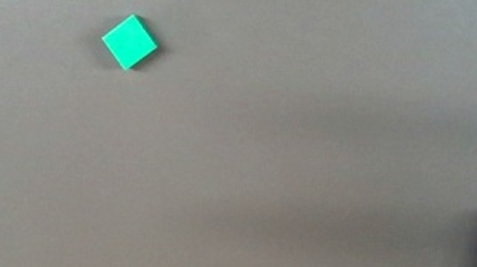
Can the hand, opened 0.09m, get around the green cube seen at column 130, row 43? yes
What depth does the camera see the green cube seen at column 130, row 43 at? About 21.7in from the camera.
